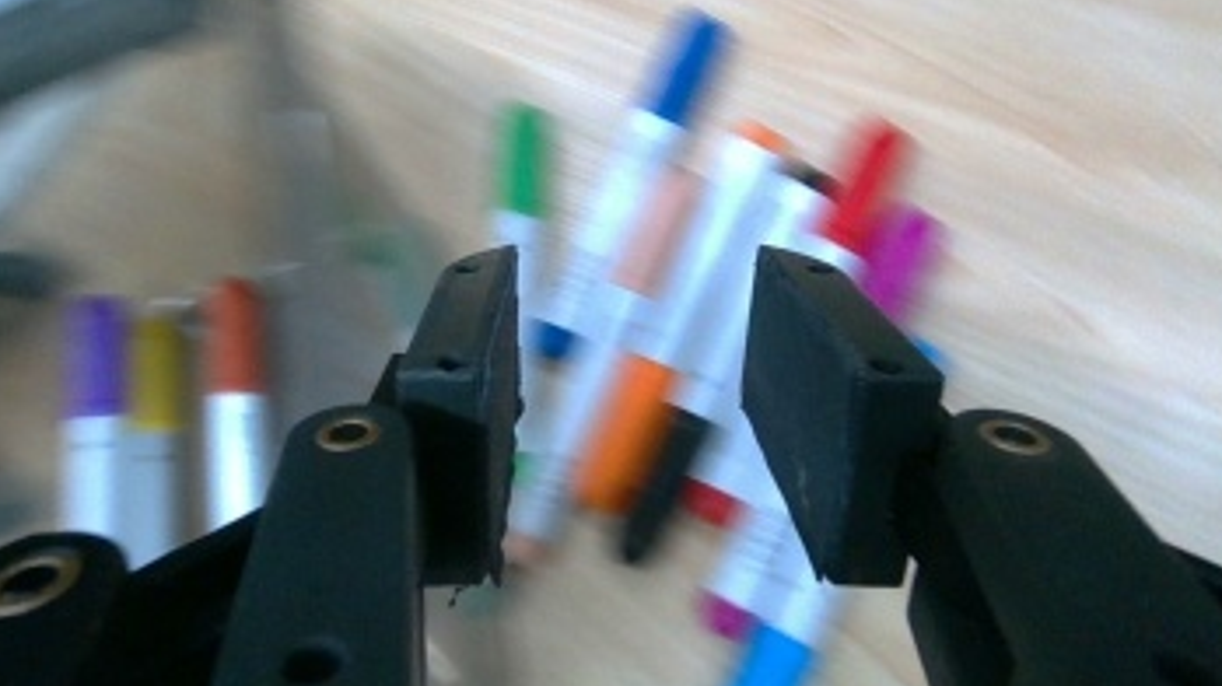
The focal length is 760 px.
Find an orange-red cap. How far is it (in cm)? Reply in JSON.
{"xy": [232, 306], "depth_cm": 29.1}
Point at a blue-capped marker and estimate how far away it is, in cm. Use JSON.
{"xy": [649, 145], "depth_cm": 26.0}
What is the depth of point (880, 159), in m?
0.237
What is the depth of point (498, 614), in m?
0.232
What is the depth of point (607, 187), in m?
0.273
